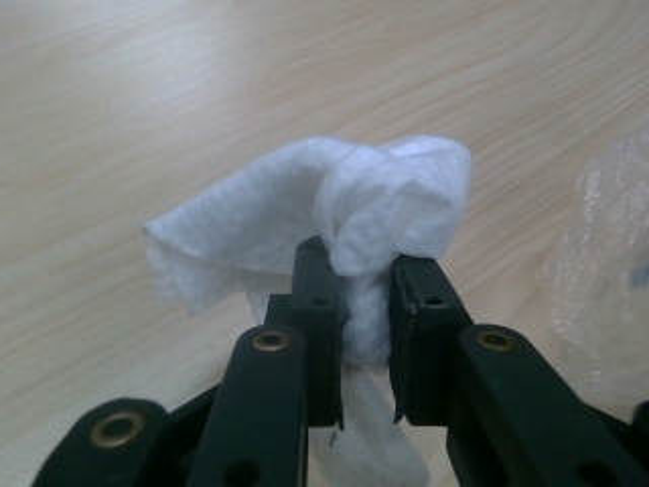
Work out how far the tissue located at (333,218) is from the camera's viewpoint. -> 3.7 in
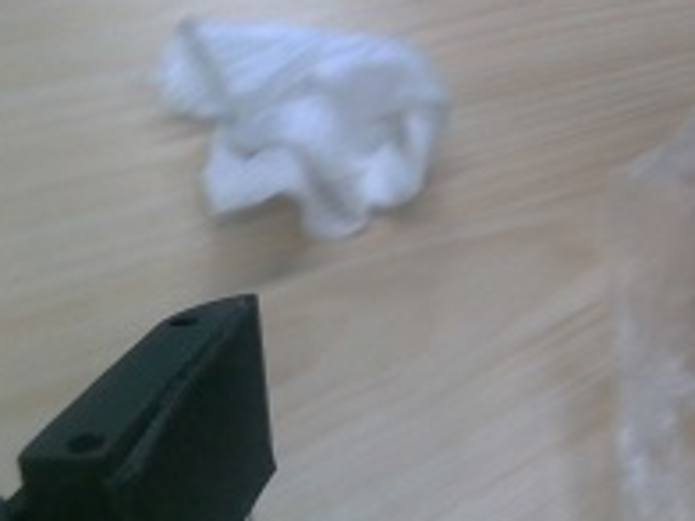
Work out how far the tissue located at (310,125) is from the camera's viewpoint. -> 8.9 in
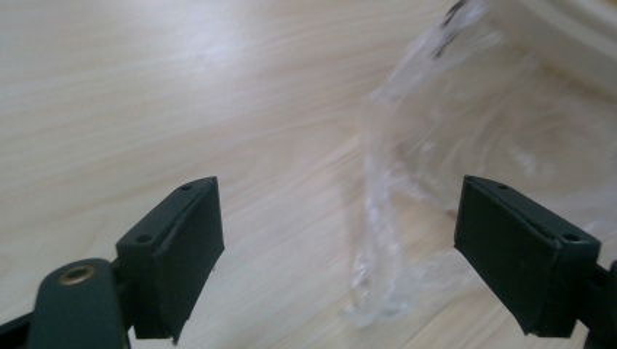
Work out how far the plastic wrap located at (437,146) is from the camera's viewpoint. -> 9.9 in
